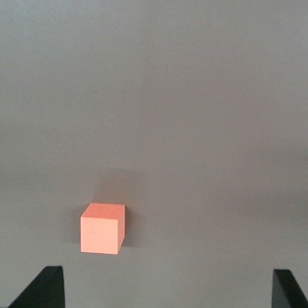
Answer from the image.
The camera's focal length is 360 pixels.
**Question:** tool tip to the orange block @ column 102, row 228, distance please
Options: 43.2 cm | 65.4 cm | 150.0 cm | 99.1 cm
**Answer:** 43.2 cm

